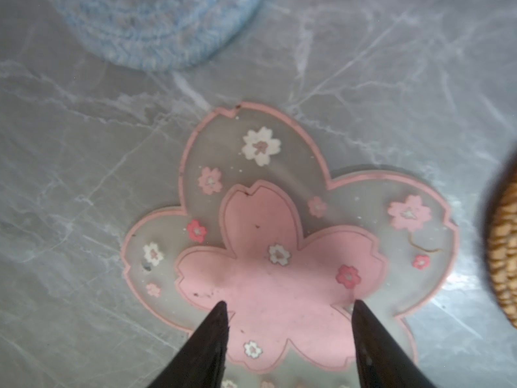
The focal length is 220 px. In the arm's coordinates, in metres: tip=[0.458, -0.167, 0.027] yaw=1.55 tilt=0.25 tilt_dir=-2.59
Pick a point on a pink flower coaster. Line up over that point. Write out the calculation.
Pink flower coaster: pixel (277, 239)
Spot straight below the gripper: (292, 295)
Error right in the image ≈ -0.007 m
Error up in the image ≈ 0.028 m
Image right, in the arm's axes = (cos(yaw), sin(yaw)) = (cos(1.55), sin(1.55)) = (0.021, 1.000)
Image up, in the arm's axes = (-sin(yaw), cos(yaw)) = (-1.000, 0.021)
Move = error right × image right + error up × image up = -0.007 × (0.021, 1.000) + 0.028 × (-1.000, 0.021) = (-0.028, -0.006) m
Goal = tip + move = (0.458, -0.167) + (-0.028, -0.006) = (0.430, -0.173) m
Length of the move = √((-0.028)² + (-0.006)²) = 0.029 m
Lined up already (within 0.02 m)? 0.029 ≥ 0.02, so no
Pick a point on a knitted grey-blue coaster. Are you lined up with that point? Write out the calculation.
Knitted grey-blue coaster: pixel (145, 33)
Spot straight below the gripper: (292, 295)
Error right in the image ≈ -0.052 m
Error up in the image ≈ 0.104 m
Image right, in the arm's axes = (cos(yaw), sin(yaw)) = (cos(1.55), sin(1.55)) = (0.021, 1.000)
Image up, in the arm's axes = (-sin(yaw), cos(yaw)) = (-1.000, 0.021)
Move = error right × image right + error up × image up = -0.052 × (0.021, 1.000) + 0.104 × (-1.000, 0.021) = (-0.105, -0.050) m
Goal = tip + move = (0.458, -0.167) + (-0.105, -0.050) = (0.353, -0.217) m
Length of the move = √((-0.105)² + (-0.050)²) = 0.116 m
Lined up (within 0.02 m)? 0.116 ≥ 0.02, so no
